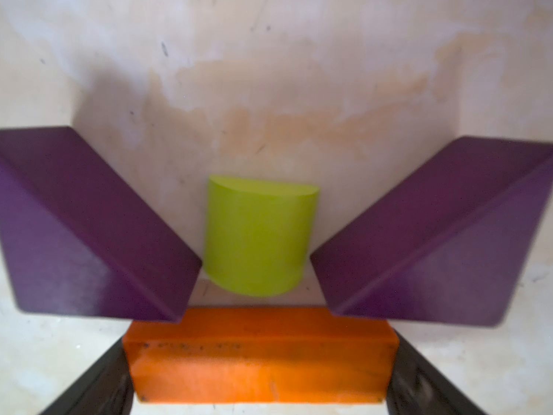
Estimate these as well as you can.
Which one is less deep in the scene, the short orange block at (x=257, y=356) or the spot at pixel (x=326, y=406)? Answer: It looks like the short orange block at (x=257, y=356) is nearer.
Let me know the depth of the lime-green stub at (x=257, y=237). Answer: It's 7.0 cm away.
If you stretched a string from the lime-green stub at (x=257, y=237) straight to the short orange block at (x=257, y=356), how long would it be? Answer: About 3.8 cm.
